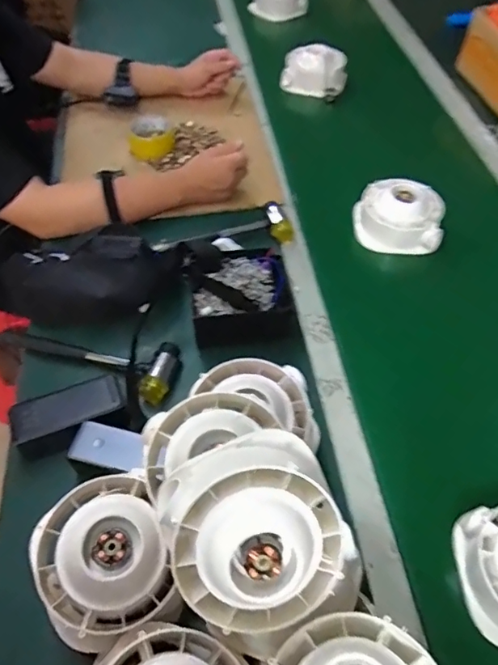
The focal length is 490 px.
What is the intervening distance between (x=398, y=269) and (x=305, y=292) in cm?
19.7

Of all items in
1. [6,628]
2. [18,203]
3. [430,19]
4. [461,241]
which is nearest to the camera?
[6,628]

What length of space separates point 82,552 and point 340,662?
0.746ft

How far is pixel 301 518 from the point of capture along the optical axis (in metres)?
0.366

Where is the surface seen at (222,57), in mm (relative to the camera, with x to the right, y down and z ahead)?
(-53, -557, 997)

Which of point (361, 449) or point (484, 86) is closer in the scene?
point (361, 449)

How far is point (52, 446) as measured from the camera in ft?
1.897

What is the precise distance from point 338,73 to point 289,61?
10.8 cm

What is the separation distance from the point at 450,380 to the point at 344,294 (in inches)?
8.77

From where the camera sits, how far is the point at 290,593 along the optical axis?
1.204 feet

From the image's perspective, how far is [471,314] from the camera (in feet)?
2.637

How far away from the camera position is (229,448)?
0.396 m

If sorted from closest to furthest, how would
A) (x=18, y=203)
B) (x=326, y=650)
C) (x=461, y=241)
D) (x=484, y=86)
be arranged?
(x=326, y=650) < (x=18, y=203) < (x=461, y=241) < (x=484, y=86)

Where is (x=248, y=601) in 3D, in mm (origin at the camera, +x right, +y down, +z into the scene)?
(0, 194, 356)

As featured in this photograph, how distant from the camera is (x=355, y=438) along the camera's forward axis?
0.612m

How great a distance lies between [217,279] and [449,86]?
0.783 metres

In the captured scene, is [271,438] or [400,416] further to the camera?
[400,416]

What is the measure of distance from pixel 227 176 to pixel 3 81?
17.42 inches

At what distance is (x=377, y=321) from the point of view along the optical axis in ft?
2.761

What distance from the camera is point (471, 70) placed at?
39.92 inches

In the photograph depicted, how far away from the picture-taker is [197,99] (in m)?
1.001

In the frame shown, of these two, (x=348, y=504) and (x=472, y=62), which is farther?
(x=472, y=62)

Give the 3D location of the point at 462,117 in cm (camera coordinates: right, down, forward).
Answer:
(44.6, -45.0, 103.3)
